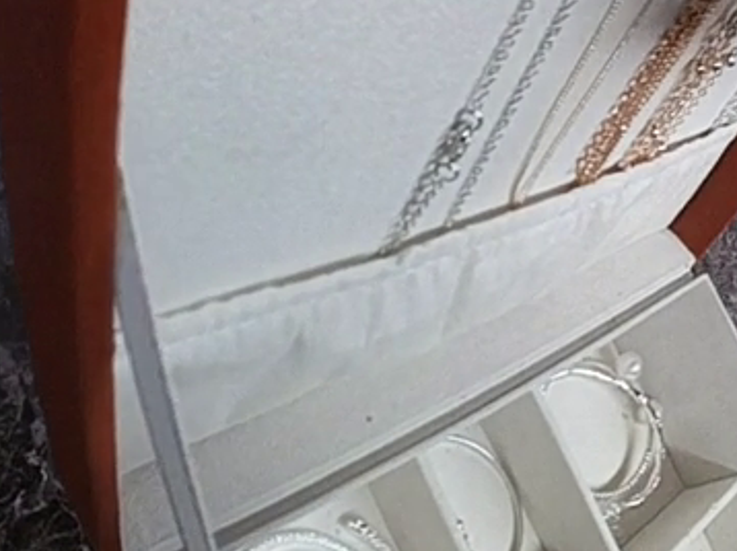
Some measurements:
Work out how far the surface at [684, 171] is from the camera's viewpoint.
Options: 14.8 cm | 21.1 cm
21.1 cm
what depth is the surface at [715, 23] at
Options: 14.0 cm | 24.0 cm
14.0 cm
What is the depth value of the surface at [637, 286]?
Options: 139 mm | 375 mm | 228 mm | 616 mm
228 mm
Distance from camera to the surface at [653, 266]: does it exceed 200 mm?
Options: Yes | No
Yes
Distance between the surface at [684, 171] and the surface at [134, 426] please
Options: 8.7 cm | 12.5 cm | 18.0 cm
18.0 cm
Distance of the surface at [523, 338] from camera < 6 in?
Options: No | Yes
No
